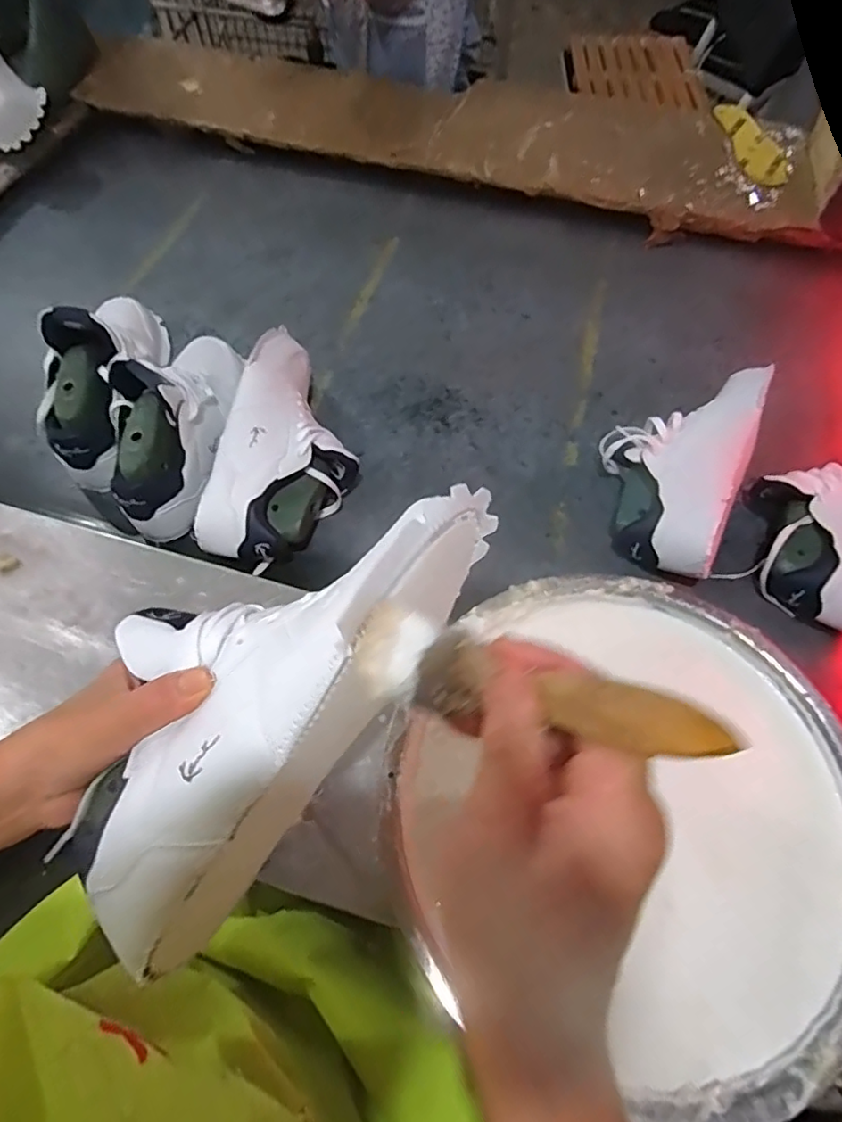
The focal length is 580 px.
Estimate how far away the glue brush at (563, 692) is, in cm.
20.7
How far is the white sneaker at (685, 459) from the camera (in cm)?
63.1
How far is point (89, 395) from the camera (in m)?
0.619
